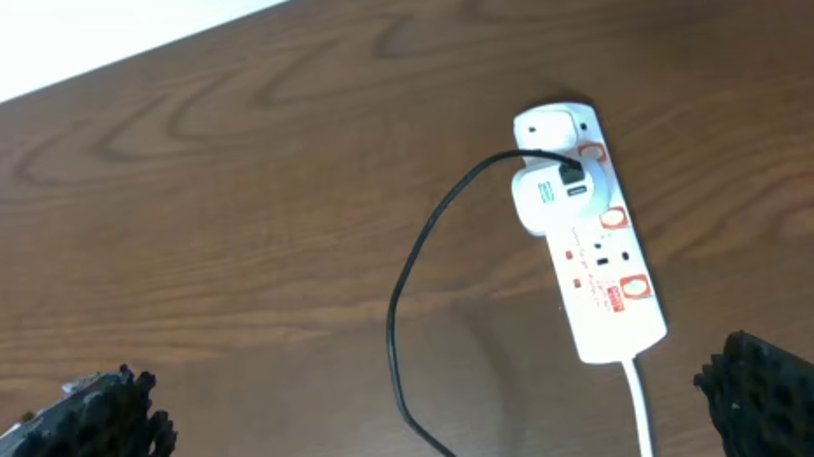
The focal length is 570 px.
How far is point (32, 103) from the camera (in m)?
0.67
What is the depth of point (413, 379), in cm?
46.9
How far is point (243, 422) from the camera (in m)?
0.50
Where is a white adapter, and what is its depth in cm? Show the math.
Position in the image: (572, 204)
Edges: (538, 107), (651, 441)
Size in the image = √((651 - 538)² + (441 - 107)²) = 353 px
Actual size ≈ 26.7 cm
Distance from the camera = focal length · actual size / size in the image = 570 · 26.7 / 353 = 43.1 cm
